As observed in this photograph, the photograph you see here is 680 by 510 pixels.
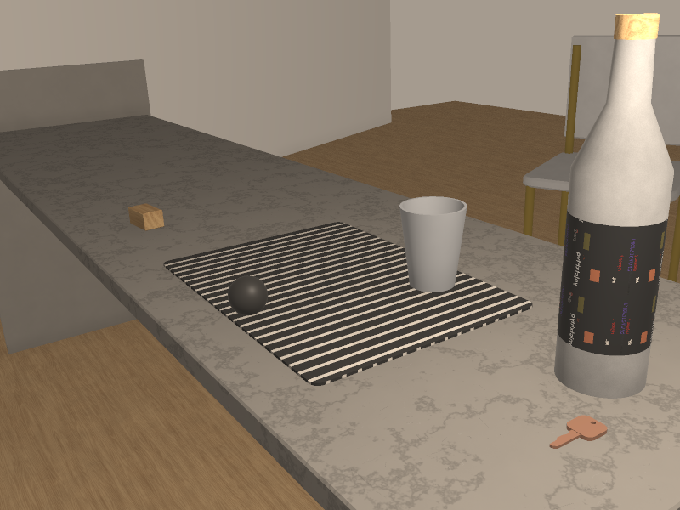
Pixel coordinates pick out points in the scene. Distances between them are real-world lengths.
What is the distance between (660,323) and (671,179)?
9.03 inches

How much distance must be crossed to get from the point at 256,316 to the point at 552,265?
0.376 m

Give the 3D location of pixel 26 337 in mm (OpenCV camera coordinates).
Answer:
(-971, 257, 2157)

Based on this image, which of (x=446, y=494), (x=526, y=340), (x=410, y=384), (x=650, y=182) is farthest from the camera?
(x=526, y=340)

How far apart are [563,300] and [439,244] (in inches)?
7.87

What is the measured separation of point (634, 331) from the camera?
0.558 metres

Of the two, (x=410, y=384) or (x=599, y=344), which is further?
(x=410, y=384)

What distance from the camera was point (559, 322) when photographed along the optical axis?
597mm

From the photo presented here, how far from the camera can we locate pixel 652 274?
54.5cm

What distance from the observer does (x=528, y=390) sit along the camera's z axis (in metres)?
0.594

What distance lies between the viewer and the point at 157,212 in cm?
105.6

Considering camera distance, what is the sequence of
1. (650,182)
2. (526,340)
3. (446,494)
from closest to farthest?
(446,494), (650,182), (526,340)

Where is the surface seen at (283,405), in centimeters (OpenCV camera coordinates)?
(-4.7, 12.7, 58.5)

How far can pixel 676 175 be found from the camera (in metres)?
2.080

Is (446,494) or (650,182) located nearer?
(446,494)

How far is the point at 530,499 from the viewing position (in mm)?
466

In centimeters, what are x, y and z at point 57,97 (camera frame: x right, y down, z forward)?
(-82.1, -45.8, 202.0)

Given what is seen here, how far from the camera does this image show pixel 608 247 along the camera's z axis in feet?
1.758

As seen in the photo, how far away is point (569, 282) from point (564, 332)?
0.046 meters

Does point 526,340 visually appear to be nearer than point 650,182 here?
No

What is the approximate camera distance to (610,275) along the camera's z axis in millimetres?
542

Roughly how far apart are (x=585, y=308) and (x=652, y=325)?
0.196 ft

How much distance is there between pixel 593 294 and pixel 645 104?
0.150 metres
